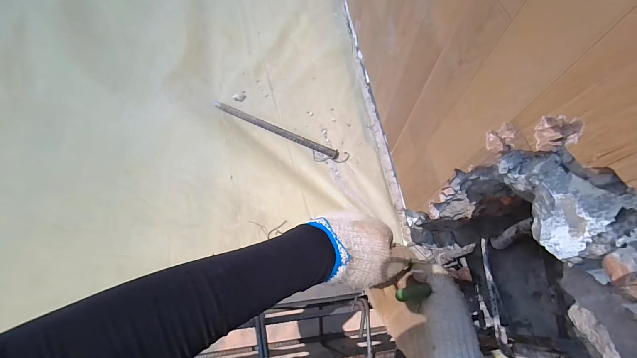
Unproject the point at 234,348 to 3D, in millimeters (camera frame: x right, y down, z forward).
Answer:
(-205, 414, 660)

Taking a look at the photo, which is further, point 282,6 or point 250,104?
point 282,6

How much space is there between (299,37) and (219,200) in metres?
0.518

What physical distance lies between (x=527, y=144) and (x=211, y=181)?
0.564 m

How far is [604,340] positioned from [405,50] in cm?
29.9

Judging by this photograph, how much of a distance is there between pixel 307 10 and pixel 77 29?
2.453ft

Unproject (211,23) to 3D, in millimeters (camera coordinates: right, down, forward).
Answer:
(-322, -470, 820)

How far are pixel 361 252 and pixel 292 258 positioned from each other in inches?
5.35

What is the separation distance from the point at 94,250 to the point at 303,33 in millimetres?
831

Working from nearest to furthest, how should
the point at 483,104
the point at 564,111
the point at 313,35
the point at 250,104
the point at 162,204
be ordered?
the point at 564,111
the point at 483,104
the point at 162,204
the point at 250,104
the point at 313,35

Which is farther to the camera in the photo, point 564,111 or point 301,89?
point 301,89

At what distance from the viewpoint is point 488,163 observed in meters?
0.208

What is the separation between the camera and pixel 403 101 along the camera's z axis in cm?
34.7

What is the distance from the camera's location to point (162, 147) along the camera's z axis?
0.637m

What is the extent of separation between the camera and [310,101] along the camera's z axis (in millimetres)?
692

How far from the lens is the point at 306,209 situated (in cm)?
55.9

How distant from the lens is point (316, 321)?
0.686 m

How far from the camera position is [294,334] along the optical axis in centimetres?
68.5

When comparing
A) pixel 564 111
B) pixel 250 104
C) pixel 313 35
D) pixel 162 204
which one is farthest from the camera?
pixel 313 35

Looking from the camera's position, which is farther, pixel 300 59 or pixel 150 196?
pixel 300 59

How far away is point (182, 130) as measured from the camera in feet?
2.108

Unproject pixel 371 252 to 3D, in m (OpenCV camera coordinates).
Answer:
(0.053, 0.074, 0.271)

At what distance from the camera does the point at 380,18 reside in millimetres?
389
